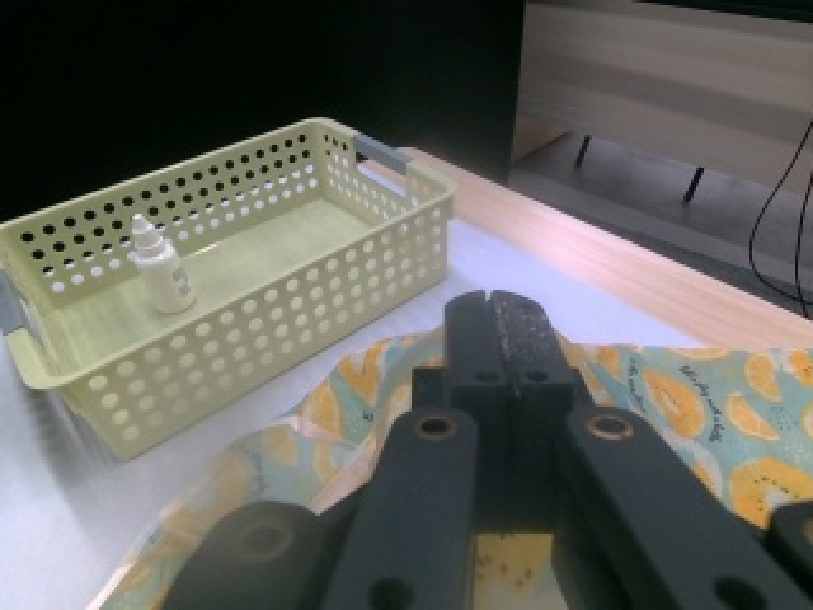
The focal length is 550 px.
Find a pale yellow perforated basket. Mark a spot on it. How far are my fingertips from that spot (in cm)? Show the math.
Where the fingertips would meet: at (482, 336), depth ≈ 11.2 cm
Pale yellow perforated basket: at (285, 316), depth ≈ 35.9 cm
Forward = object depth − fingertip depth = 35.9 − 11.2 = 24.7 cm
Right of the fingertips ≈ -10.8 cm
Down from the fingertips ≈ 0.2 cm
Straight-line distance = √(forward² + right² + down²) = √(24.7² + (-10.8)² + 0.2²) = 27.0 cm
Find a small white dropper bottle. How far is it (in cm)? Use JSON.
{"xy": [158, 268], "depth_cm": 41.3}
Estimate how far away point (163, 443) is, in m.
0.348
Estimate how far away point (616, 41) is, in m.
1.420
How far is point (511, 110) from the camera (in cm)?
141.5
